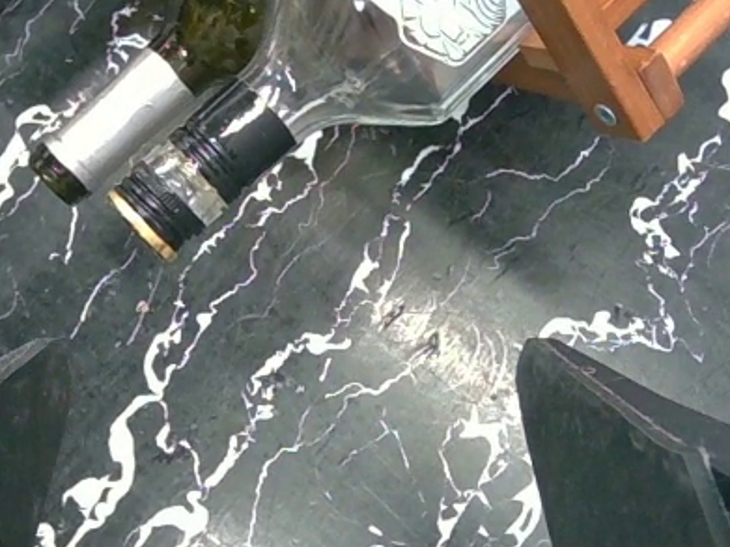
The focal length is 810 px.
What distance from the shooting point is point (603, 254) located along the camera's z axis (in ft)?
1.24

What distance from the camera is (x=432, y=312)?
379 mm

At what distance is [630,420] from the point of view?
0.10 metres

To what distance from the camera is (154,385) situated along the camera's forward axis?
382 mm

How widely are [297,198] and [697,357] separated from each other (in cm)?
19.5

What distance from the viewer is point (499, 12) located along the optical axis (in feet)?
0.78

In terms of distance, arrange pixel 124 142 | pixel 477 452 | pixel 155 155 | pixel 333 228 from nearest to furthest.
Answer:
pixel 155 155
pixel 124 142
pixel 477 452
pixel 333 228

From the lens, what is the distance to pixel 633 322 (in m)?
0.37

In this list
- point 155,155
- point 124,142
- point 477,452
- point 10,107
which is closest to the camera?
point 155,155

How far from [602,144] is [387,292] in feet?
0.41

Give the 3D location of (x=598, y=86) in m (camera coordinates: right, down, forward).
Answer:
(0.063, -0.051, 0.222)

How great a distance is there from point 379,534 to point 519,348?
0.10 metres

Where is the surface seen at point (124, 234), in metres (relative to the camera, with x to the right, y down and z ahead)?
(-0.122, -0.020, 0.402)

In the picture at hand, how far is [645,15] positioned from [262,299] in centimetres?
23.4

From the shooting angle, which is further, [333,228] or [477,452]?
[333,228]

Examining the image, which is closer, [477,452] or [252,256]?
[477,452]

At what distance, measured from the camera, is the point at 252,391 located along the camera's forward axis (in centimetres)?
37.8

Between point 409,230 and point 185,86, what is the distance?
127 millimetres

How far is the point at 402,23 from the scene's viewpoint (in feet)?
0.74

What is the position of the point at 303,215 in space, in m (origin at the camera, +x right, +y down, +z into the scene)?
(-0.031, -0.029, 0.396)

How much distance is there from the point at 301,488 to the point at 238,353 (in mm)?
68

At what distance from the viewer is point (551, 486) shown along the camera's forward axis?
0.14 metres

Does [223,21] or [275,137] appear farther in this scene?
[223,21]
